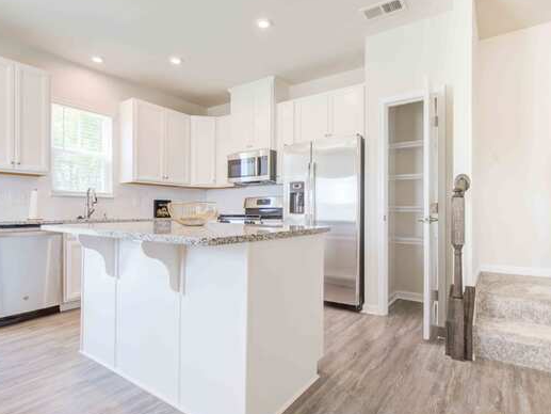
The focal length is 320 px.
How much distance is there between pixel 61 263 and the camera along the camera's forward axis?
10.0ft

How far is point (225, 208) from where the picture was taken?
16.5 feet

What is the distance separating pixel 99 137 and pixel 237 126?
69.1 inches

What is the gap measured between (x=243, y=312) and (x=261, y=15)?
261 centimetres

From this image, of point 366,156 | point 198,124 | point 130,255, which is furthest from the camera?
point 198,124

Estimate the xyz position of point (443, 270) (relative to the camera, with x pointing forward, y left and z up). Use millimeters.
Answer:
(2710, -1381, -522)

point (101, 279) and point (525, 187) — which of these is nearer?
point (101, 279)

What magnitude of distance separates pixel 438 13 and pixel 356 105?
1.01 meters

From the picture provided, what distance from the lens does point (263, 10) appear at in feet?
9.09

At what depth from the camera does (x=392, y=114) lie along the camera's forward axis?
11.7ft

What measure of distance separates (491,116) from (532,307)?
6.28 ft

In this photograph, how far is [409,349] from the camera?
2.33 metres

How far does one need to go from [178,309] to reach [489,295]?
2.33m

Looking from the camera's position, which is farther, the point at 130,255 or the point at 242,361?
the point at 130,255

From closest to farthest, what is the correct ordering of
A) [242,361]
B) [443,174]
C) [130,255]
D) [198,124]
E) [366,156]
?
[242,361]
[130,255]
[443,174]
[366,156]
[198,124]

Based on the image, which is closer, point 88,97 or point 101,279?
point 101,279

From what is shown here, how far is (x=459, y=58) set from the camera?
2.62m

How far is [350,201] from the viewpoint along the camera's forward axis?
324cm

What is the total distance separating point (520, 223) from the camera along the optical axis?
3.21m

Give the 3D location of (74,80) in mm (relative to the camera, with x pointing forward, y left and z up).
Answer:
(3651, 2329, 1457)

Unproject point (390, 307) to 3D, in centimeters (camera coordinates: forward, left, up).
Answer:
(336, -117, -103)

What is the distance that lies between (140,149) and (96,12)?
5.37ft

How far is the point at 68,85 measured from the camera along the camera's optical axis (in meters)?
3.61
